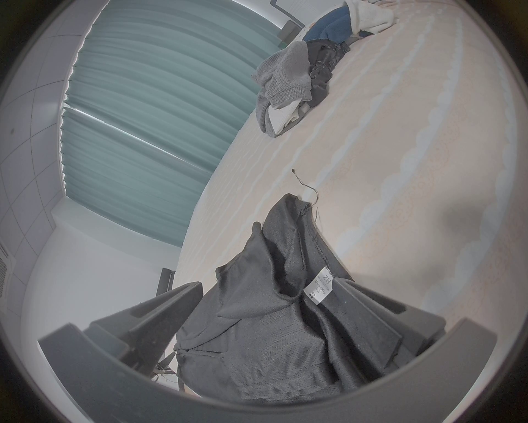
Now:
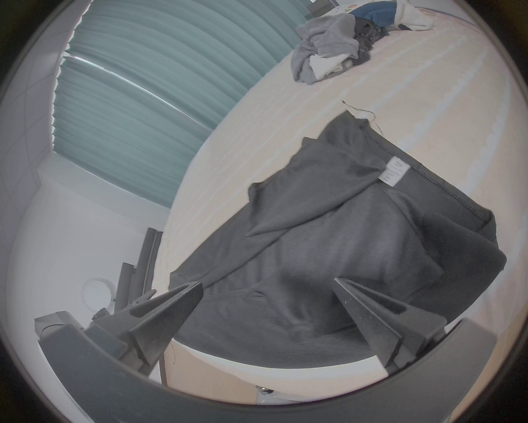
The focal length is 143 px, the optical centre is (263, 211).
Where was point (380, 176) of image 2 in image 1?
[306, 291]
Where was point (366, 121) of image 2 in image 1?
[307, 205]
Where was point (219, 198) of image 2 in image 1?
[208, 262]
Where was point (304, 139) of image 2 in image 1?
[254, 225]
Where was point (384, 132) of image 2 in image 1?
[323, 224]
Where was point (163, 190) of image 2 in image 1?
[174, 231]
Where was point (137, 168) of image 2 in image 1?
[147, 213]
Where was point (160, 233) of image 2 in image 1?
[173, 273]
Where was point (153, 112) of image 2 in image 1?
[154, 161]
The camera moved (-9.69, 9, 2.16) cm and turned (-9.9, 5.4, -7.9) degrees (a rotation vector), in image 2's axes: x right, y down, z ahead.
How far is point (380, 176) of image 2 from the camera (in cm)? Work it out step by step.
Match in image 1: (306, 291)
Lens distortion: too large to triangulate
Depth ≈ 11.2 cm
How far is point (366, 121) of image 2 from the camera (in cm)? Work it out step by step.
Match in image 1: (307, 205)
Lens distortion: too large to triangulate
Depth ≈ 14.2 cm
